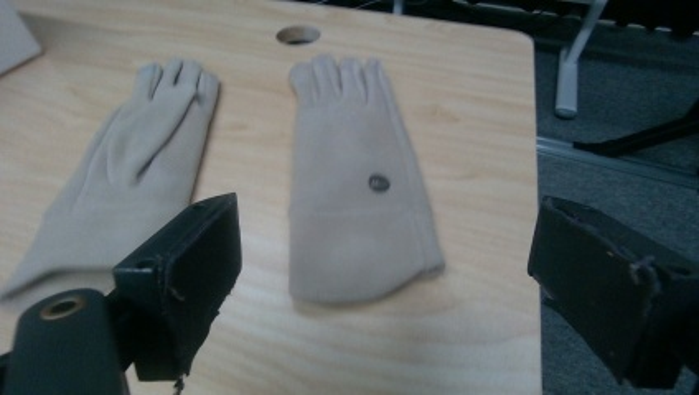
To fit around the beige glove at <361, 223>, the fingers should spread 83 mm.
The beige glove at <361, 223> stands 19 mm high.
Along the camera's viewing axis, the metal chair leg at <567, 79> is 1342 mm out.
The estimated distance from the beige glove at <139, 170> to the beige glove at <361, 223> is 158 mm.
